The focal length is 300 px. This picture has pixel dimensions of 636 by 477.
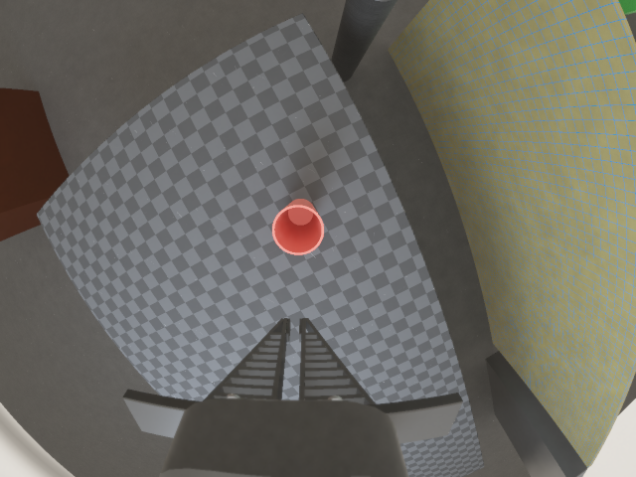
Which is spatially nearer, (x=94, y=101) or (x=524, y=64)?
(x=524, y=64)

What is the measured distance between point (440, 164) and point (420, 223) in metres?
0.25

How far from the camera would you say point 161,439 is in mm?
1578

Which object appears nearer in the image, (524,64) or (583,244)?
(524,64)

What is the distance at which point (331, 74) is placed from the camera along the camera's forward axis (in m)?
0.42

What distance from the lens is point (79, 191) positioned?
1.512ft

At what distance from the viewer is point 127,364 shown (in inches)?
53.44

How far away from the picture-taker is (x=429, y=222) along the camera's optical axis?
1156mm

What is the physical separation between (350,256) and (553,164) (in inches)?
18.55

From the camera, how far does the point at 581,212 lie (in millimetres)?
429

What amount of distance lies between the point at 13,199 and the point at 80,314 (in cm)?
83.5

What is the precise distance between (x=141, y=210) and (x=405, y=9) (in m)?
1.17

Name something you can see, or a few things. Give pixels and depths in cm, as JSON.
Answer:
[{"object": "cup", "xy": [298, 228], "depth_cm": 47.8}]

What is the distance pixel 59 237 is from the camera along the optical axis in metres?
0.49

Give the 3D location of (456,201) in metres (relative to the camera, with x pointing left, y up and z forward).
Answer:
(-0.569, 0.153, 1.120)

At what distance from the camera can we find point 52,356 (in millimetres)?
1369

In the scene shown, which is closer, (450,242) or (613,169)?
(613,169)

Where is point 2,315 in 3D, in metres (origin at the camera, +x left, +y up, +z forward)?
(2.422, -0.591, 1.282)
